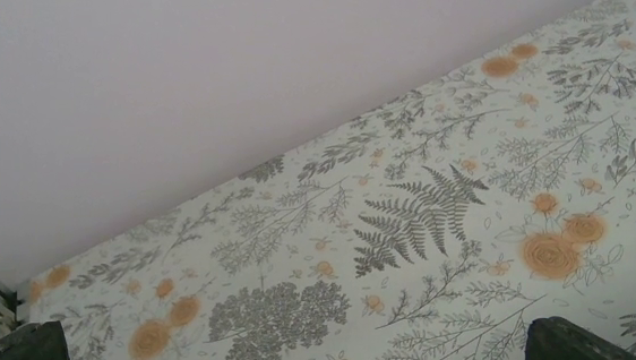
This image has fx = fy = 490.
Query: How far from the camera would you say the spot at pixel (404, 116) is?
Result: About 578 millimetres.
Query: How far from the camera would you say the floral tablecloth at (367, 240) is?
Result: About 474 millimetres.
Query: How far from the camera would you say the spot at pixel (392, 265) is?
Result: About 450 millimetres.
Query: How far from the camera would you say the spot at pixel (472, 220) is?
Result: About 465 millimetres.
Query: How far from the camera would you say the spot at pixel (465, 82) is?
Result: About 594 millimetres.
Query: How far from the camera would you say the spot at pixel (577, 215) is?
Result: About 444 millimetres.
